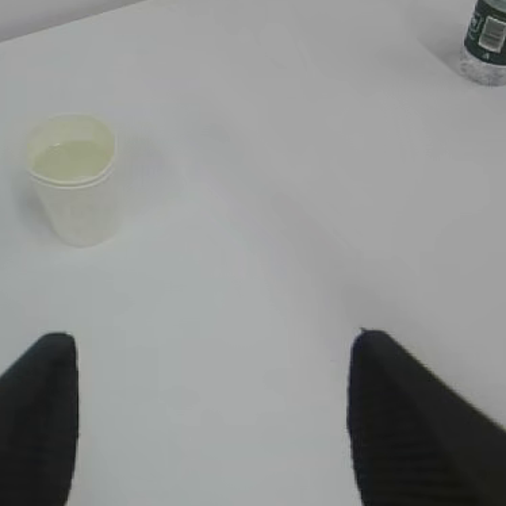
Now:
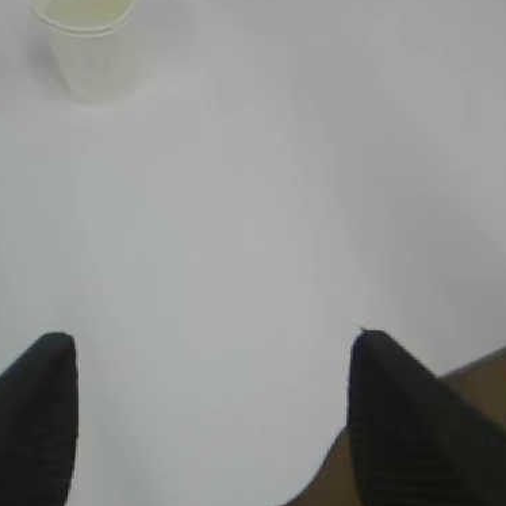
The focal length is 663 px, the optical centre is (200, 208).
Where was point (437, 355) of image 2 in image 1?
hidden
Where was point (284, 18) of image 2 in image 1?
[255, 157]
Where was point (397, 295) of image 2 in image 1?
hidden
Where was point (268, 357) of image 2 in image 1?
[261, 494]
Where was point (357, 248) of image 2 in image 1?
[340, 375]
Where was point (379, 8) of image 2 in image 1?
[341, 144]
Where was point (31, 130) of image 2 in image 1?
[22, 276]
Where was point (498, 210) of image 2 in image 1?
[469, 330]
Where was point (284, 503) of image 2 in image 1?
out of view
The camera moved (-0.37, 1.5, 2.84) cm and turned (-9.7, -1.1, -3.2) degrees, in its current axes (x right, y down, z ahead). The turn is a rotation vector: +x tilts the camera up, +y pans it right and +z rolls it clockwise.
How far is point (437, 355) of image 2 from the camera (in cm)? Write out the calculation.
In image 1: hidden, so can't triangulate
Depth by eye: about 39.9 cm
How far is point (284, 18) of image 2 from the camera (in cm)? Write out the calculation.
In image 1: (255, 157)
Lens distortion: small
Corrected for the turn = (255, 157) rotated by (9.7, 1.1, 3.2) degrees = (276, 45)
Shift in y = 45 - 18 = 27 px
Pixels from centre = 45 - 208 = -163 px
Depth = (focal length * move down - pixels from centre * move ahead) / shift = (663 * 1.5 - (-163) * 2.84) / 27 = (994.5 - (-462.92)) / 27 = 1457.42 / 27 = 54.0 cm
